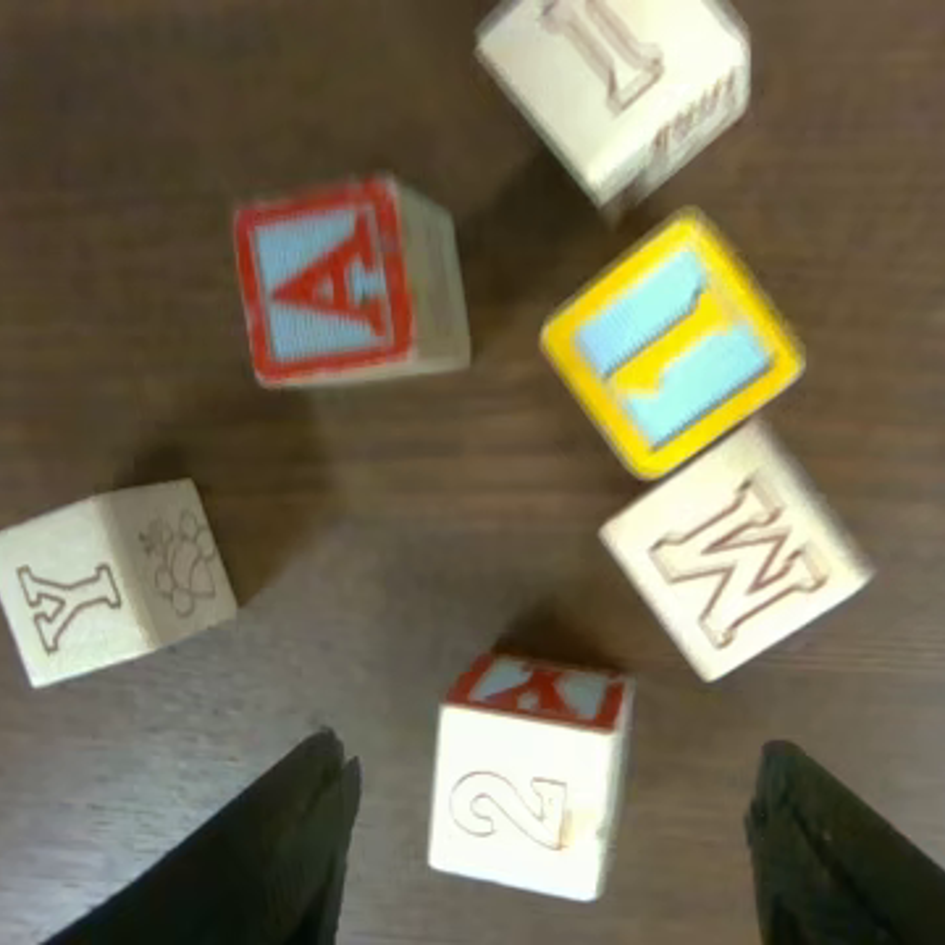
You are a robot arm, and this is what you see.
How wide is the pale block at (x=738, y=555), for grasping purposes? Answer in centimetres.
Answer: Close to 3.1 cm.
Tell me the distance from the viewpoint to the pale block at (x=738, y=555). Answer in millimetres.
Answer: Roughly 131 mm.
